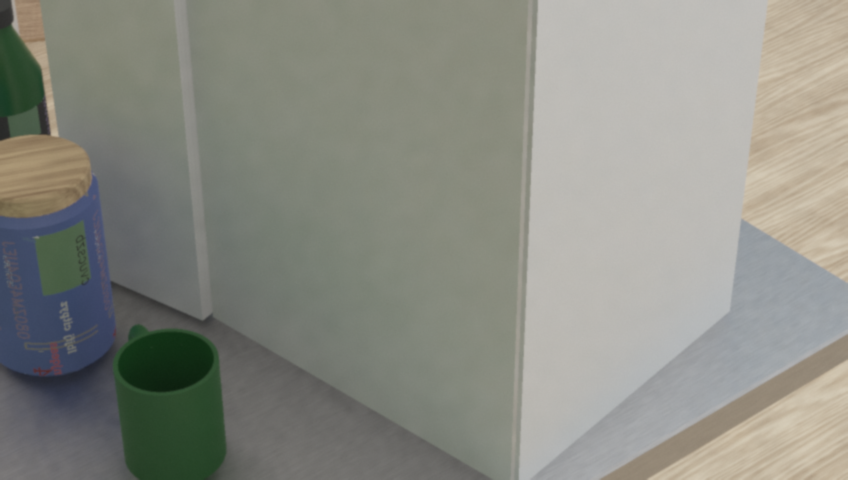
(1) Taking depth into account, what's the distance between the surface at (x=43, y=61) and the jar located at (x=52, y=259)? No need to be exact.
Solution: around 1.7m
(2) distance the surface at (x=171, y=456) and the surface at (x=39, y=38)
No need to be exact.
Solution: around 1.9m
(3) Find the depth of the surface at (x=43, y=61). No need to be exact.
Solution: around 2.8m
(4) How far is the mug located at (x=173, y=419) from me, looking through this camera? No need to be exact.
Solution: around 1.1m
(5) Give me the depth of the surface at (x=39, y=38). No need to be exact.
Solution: around 2.9m
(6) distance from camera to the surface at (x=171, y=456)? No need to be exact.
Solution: around 1.1m
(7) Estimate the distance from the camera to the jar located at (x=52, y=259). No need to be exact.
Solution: around 1.2m
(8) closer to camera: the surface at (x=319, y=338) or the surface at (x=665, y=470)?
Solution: the surface at (x=319, y=338)
